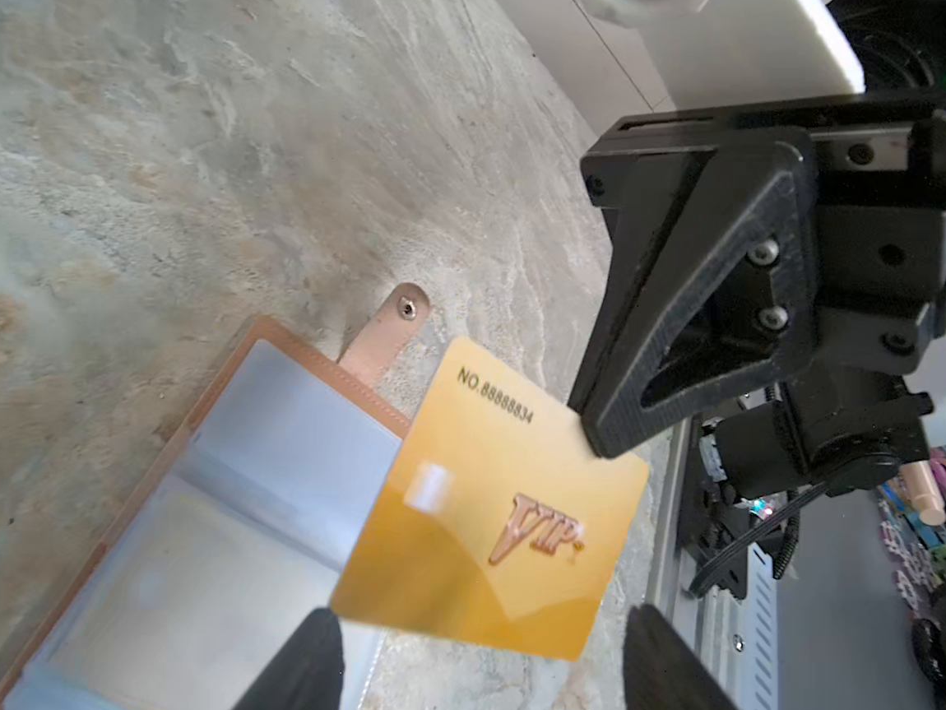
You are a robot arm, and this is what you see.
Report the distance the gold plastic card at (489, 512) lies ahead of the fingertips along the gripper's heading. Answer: 2.9 cm or so.
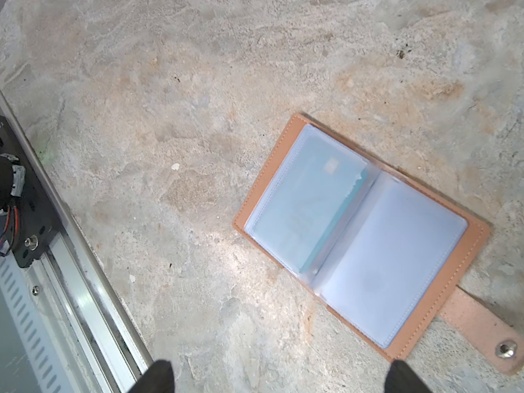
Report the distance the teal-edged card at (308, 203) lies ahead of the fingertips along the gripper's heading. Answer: 16.2 cm or so.
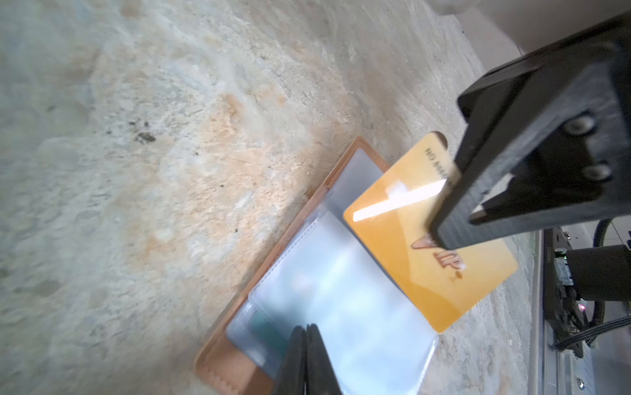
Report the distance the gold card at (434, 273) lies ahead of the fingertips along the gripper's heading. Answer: 2.3 cm or so.
